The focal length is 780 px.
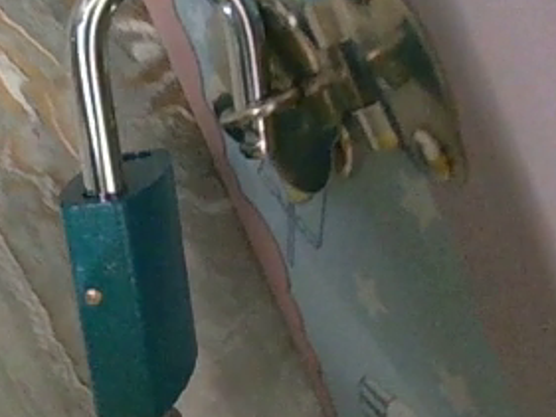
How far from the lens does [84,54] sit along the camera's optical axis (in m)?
0.076

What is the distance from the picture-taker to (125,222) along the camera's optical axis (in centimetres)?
7.8

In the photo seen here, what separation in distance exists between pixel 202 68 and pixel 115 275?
46 mm

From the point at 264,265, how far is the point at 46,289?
3.5 centimetres

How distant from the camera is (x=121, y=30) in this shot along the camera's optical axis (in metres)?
0.120

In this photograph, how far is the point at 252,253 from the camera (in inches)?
5.10

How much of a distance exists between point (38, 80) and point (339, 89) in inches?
2.28

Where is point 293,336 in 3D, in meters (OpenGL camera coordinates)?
(0.002, -0.021, -0.132)

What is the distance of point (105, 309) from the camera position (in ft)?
0.263

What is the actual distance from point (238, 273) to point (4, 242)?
0.038 m

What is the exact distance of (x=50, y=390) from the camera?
0.385ft

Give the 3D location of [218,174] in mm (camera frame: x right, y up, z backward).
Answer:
(-10, 6, -127)

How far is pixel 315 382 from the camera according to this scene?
0.133m

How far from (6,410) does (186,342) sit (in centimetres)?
4.4

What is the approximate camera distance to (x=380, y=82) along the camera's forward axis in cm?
7.2

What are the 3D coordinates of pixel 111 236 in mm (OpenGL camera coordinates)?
(-17, -3, -78)

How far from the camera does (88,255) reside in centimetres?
7.9
